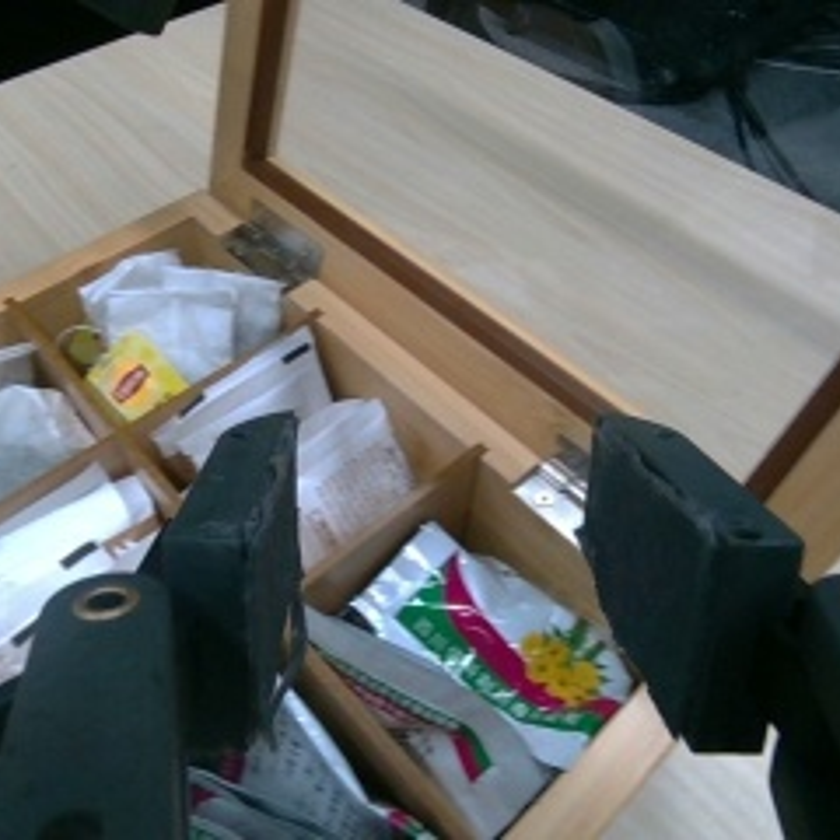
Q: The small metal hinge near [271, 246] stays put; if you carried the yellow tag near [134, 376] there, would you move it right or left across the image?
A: right
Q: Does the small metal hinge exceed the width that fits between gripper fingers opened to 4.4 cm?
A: no
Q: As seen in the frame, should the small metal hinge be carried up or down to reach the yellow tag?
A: down
